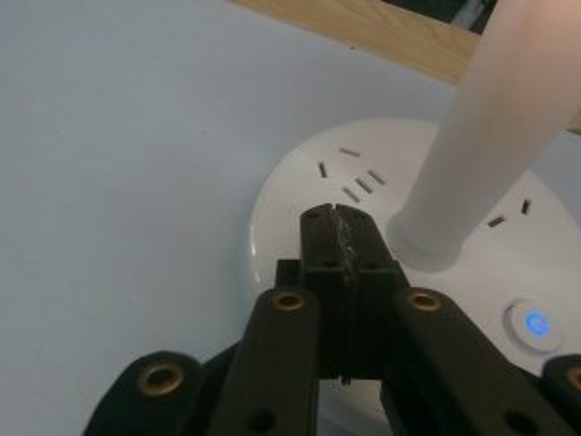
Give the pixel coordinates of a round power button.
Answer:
(536, 324)

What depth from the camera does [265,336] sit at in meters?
0.06

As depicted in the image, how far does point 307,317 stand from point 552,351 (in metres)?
0.09

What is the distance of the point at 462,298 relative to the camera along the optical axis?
0.12 meters

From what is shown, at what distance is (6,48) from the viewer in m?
0.22

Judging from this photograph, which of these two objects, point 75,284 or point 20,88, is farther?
point 20,88

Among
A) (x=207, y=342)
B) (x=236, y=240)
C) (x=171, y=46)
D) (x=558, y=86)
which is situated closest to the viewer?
(x=558, y=86)

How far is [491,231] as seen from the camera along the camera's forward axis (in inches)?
5.21

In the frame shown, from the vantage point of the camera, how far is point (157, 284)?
0.15 meters

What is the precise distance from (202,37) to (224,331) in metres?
0.18

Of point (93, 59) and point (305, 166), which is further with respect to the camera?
point (93, 59)

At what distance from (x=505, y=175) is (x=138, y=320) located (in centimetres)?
12.4

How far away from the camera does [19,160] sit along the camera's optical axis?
177 millimetres

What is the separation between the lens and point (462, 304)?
0.12m

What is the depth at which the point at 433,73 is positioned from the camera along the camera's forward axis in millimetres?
259

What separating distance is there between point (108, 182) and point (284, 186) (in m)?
0.09

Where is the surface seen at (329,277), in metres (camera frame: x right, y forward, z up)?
(0.007, 0.074, -0.011)

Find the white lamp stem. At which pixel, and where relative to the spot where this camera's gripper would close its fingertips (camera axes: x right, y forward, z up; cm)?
[509, 109], offset (3.1, -4.0, 2.7)

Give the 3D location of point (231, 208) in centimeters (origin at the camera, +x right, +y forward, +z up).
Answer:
(-2.5, 16.9, 0.4)
